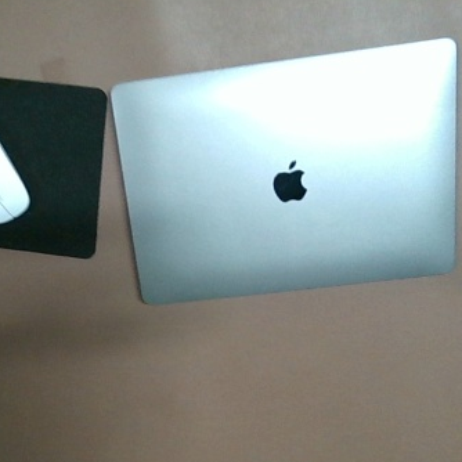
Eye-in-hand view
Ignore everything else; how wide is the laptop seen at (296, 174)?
21.0 cm
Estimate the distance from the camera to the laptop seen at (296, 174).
49.4 cm
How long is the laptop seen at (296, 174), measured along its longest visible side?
30.2 cm
